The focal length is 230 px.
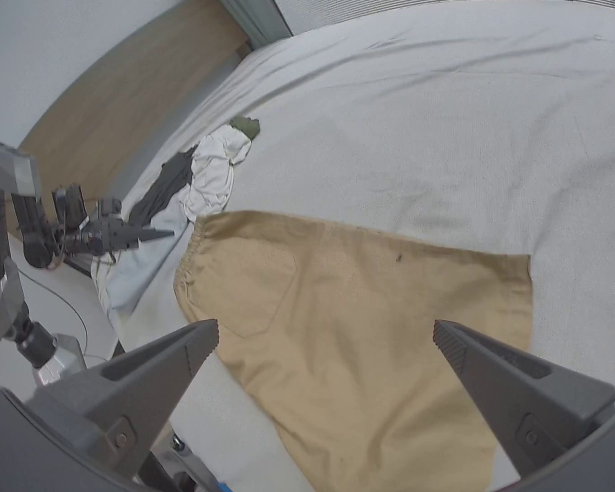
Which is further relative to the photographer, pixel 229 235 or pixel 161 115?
pixel 161 115

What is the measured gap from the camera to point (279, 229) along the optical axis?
333 mm

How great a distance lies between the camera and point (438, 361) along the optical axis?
191mm

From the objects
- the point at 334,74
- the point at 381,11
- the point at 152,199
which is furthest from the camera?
the point at 381,11

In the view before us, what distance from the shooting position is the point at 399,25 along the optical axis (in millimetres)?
522

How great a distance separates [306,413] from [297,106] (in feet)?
1.943

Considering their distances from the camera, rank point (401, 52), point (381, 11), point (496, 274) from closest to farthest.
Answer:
point (496, 274) < point (401, 52) < point (381, 11)

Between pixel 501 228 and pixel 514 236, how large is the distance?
0.056 feet

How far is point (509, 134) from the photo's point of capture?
23.6cm

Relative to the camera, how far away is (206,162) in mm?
511

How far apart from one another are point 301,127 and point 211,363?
0.468 metres

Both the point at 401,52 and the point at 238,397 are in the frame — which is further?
the point at 401,52

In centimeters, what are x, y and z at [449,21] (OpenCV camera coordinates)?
(41.7, -64.6, 42.1)

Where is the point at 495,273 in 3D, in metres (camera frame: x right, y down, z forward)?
(0.175, 0.033, 0.183)

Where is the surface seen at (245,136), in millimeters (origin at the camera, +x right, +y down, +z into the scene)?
(-157, -264, 530)

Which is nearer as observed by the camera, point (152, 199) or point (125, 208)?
point (152, 199)

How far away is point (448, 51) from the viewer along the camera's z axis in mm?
361

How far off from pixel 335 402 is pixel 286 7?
1.548 meters

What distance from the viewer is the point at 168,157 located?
0.777m

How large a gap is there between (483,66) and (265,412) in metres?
0.670

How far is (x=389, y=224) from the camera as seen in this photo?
28.0 cm

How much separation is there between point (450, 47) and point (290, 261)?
1.929 feet

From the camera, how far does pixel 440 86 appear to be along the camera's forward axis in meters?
0.331
